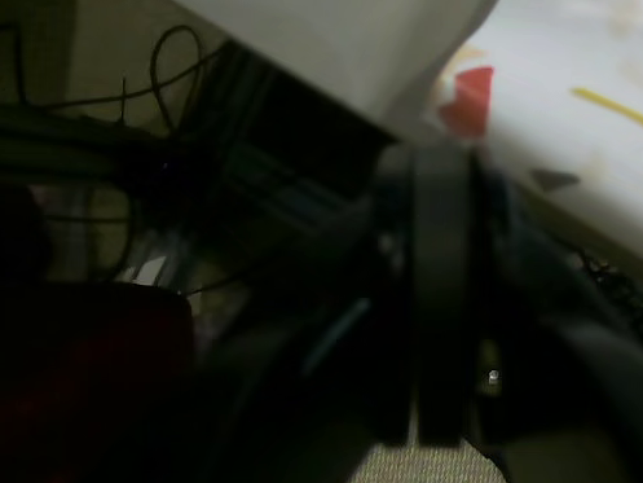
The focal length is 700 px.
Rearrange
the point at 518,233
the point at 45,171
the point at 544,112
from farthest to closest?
the point at 45,171 → the point at 544,112 → the point at 518,233

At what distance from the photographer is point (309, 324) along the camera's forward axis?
8.1 cm

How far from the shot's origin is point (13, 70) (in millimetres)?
1071

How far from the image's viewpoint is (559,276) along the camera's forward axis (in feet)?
0.283

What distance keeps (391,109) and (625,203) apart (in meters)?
0.059

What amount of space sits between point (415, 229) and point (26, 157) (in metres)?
0.621

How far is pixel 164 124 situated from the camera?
0.982 meters

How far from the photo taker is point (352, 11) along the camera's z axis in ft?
0.525

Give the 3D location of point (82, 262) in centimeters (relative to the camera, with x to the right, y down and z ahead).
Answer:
(-31.3, 2.7, 100.3)

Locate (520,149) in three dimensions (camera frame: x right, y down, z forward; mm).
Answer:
(37, -17, 125)

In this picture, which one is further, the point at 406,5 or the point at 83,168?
the point at 83,168

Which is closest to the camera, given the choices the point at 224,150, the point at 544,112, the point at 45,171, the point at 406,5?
the point at 544,112

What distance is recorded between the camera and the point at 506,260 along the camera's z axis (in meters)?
0.089

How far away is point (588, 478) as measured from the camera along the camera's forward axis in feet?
0.228

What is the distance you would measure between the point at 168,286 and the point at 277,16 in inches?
32.93

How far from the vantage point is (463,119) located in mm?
128

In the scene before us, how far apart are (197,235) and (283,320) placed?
88.6 cm

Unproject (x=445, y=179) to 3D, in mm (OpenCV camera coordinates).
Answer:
(18, -9, 100)

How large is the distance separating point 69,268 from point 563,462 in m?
1.008

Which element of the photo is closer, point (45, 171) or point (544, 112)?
point (544, 112)

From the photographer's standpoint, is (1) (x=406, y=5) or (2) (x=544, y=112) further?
(1) (x=406, y=5)

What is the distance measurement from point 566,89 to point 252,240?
821 mm

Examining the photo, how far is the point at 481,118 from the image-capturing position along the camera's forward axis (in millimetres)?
126
